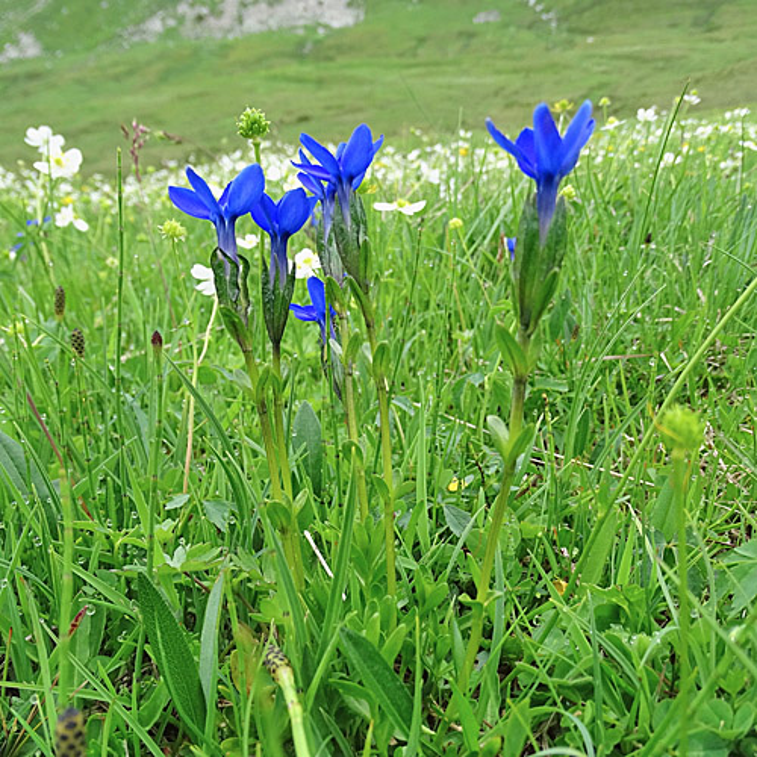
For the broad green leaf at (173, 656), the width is 0.7 cm.
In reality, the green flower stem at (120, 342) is 0.2 cm wide.
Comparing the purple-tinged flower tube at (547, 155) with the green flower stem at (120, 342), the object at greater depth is the green flower stem.
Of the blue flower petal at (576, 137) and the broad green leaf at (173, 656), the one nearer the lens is the blue flower petal.
